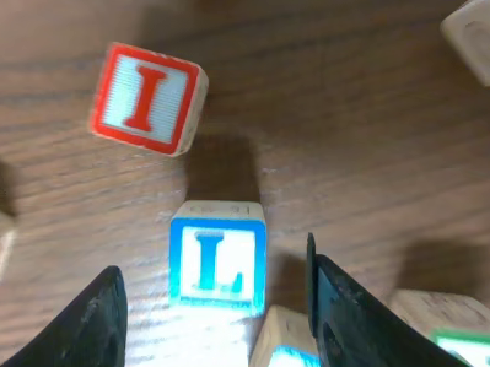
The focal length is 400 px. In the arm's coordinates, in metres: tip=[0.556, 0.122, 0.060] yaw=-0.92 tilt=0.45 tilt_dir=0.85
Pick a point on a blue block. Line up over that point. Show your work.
Blue block: pixel (216, 246)
Going straight down, the gripper lands at: (214, 266)
Error right in the picture ≈ 0.001 m
Error up in the picture ≈ 0.006 m
Picture right, in the arm's axes = (cos(yaw), sin(yaw)) = (cos(-0.92), sin(-0.92)) = (0.606, -0.796)
Picture up, in the arm's axes = (-sin(yaw), cos(yaw)) = (0.796, 0.606)
Move = error right × picture right + error up × picture up = 0.001 × (0.606, -0.796) + 0.006 × (0.796, 0.606) = (0.005, 0.003) m
Target = tip + move = (0.556, 0.122) + (0.005, 0.003) = (0.561, 0.125) m
Distance to move = √(0.005² + 0.003²) = 0.006 m
Lined up to begin with (within 0.02 m)? 0.006 < 0.02, so yes
